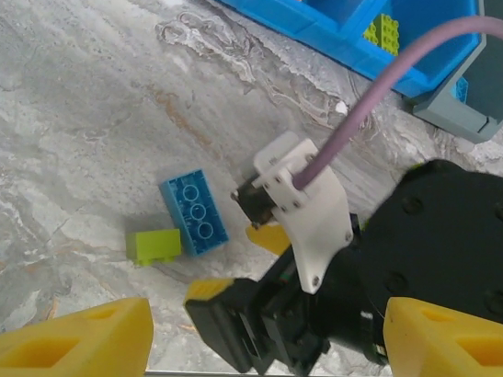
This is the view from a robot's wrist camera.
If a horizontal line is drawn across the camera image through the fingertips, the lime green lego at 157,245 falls above it.
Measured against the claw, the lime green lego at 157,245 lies left.
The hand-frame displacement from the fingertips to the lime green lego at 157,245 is 7.8 cm to the left, 8.0 cm down and 14.1 cm forward.
